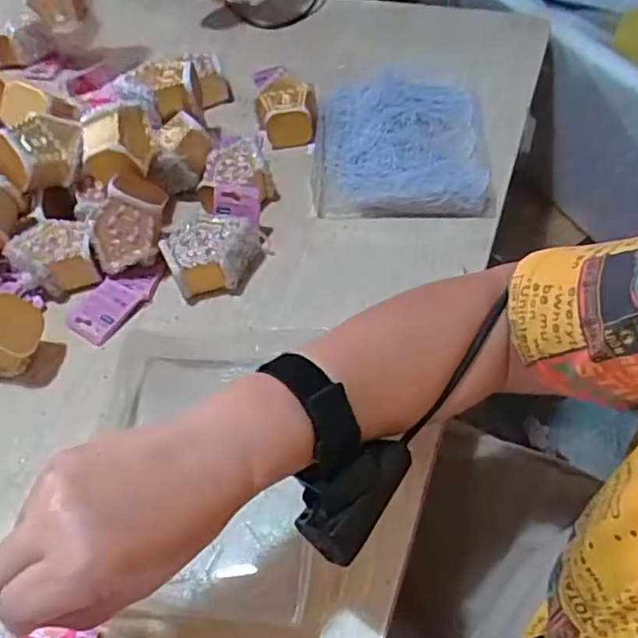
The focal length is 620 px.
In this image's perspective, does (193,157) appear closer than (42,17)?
Yes

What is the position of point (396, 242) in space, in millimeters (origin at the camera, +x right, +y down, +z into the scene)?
(76, -75, 610)

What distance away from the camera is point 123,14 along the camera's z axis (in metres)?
0.897

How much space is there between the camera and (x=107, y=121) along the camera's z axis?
1.859 feet

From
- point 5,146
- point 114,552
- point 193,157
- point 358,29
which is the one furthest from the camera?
point 358,29

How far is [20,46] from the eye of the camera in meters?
0.827

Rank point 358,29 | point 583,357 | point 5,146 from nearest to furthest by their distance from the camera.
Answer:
1. point 583,357
2. point 5,146
3. point 358,29

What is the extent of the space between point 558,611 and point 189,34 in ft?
2.731

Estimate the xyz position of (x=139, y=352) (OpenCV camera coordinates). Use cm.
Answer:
(-15.6, 2.9, 54.0)

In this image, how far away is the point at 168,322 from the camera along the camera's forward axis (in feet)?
1.848

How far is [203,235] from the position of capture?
0.564 metres

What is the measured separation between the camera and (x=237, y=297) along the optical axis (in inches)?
22.57

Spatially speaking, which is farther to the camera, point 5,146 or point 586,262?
point 5,146

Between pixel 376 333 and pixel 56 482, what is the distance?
186 millimetres

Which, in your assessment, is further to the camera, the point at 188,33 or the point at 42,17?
the point at 188,33

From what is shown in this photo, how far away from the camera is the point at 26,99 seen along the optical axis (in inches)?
24.29

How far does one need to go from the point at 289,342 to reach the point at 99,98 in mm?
385

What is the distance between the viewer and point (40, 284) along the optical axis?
0.569 meters

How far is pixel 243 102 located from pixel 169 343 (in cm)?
35.8

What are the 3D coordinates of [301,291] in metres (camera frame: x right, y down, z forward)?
(-0.016, -0.026, 0.577)

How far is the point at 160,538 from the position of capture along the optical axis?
258mm

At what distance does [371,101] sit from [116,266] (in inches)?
13.38

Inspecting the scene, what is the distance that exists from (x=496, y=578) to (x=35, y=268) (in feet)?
1.590
